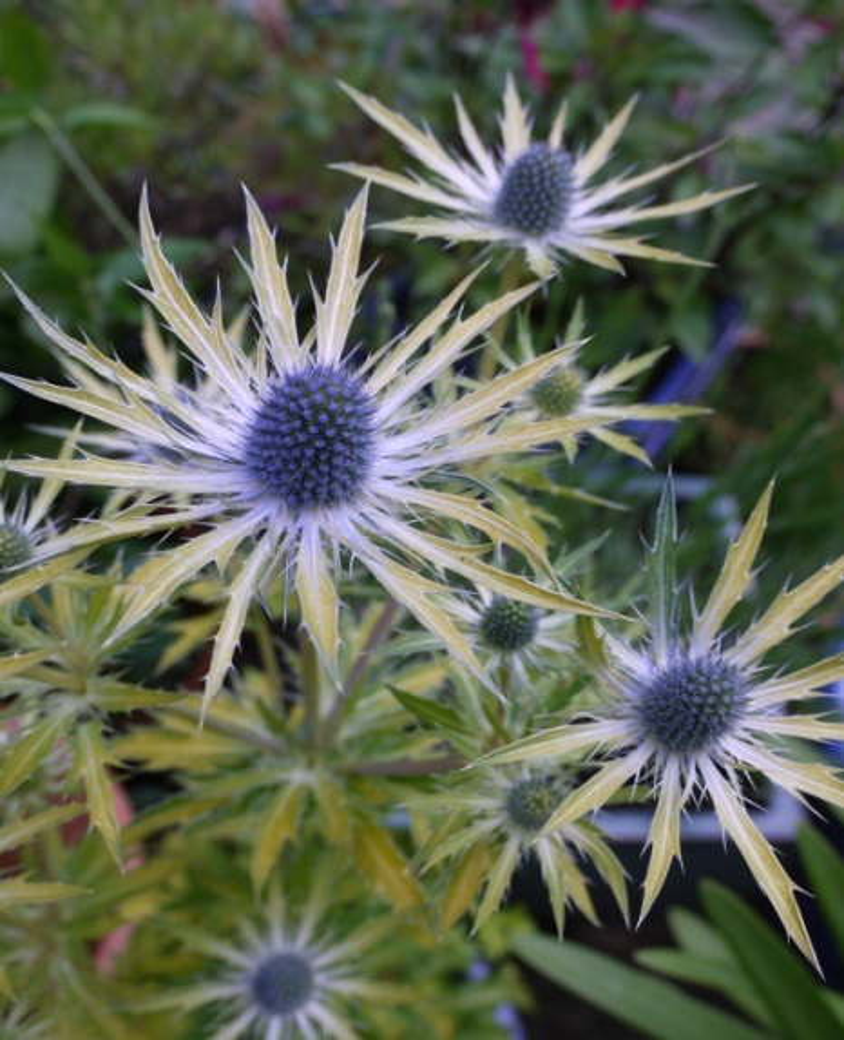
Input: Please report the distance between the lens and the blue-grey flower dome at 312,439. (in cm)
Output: 22.6 cm
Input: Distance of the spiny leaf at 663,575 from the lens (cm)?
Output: 22.4 cm
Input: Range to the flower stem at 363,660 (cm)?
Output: 28.3 cm
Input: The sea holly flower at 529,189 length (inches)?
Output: 2.9 in
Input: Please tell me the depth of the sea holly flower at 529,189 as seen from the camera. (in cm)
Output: 26.6 cm
